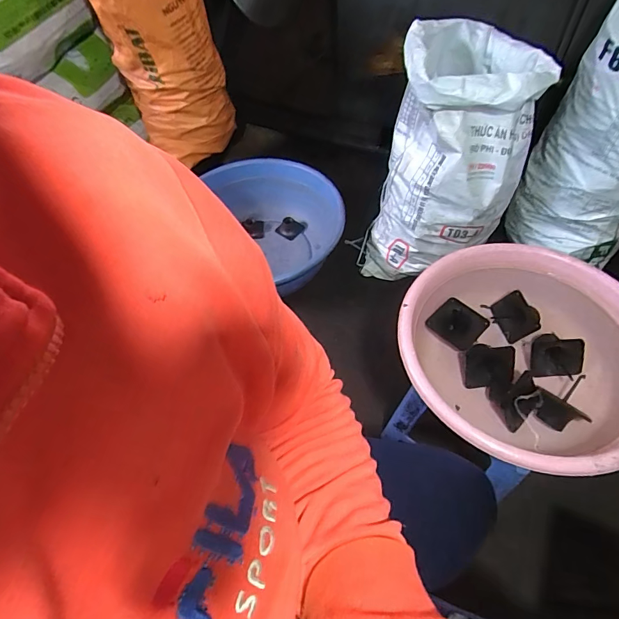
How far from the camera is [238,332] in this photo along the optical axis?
20.1cm

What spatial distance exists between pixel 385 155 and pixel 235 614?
2.036 metres

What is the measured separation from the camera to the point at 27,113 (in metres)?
0.148

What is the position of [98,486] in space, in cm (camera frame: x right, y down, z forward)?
(-7.5, 6.3, 14.5)

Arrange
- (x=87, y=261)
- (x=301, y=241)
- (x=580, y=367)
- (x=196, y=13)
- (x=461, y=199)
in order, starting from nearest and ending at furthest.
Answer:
(x=87, y=261) < (x=580, y=367) < (x=461, y=199) < (x=196, y=13) < (x=301, y=241)

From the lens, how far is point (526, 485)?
1045 mm

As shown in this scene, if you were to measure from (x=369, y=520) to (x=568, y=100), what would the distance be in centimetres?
145.4

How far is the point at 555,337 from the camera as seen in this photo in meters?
0.777

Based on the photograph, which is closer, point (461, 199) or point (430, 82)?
point (430, 82)

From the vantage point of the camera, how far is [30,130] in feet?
0.475

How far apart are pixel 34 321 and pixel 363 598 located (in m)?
0.211

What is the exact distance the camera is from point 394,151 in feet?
4.347

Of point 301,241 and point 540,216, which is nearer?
point 540,216

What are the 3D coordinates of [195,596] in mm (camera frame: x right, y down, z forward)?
(-46, 116, 164)

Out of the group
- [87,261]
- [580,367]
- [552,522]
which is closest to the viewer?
[87,261]

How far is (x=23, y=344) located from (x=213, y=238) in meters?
0.106

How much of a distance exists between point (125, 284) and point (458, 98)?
3.629 feet

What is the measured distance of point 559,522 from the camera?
973mm

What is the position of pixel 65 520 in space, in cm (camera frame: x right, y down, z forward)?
(-8.1, 7.0, 13.6)

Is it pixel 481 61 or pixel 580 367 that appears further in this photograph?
pixel 481 61

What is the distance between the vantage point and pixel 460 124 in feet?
3.566

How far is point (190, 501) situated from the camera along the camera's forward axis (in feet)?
0.549

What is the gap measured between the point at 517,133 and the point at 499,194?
0.555ft
